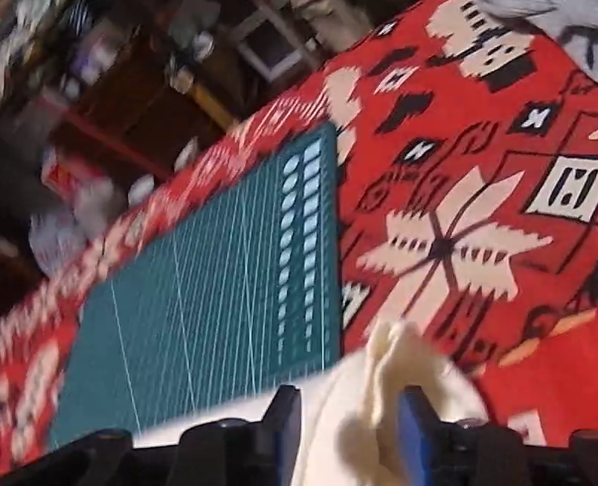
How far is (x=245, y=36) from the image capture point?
72.61 inches

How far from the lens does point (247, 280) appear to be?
33.6cm

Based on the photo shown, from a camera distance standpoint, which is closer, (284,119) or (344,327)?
(344,327)

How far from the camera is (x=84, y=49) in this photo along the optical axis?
1739 mm

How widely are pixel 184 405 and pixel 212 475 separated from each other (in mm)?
243

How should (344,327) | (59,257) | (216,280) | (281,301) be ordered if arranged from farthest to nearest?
(59,257) > (216,280) > (281,301) > (344,327)

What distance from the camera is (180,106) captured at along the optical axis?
181.0cm

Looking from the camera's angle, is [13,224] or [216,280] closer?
[216,280]

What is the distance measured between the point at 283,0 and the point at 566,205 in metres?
1.776

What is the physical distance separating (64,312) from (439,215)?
0.445 meters

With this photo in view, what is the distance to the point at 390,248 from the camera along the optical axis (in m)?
0.265

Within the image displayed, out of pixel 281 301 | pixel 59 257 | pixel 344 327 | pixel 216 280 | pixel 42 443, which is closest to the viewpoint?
pixel 344 327

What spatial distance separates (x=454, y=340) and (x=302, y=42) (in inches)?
47.32

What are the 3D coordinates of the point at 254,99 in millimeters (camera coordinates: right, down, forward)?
(-159, -491, 1851)

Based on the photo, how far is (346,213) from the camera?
30.7 cm

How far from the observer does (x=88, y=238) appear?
2.069 meters

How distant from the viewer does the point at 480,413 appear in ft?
0.557

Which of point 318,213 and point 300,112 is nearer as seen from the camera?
point 318,213

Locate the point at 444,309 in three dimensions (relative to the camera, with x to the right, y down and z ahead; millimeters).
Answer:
(59, 27, 220)

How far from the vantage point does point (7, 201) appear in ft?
7.868

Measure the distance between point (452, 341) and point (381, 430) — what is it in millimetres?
69

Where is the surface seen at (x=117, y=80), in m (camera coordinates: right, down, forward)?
(-0.615, -0.545, 1.732)

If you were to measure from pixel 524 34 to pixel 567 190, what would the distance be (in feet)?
0.434
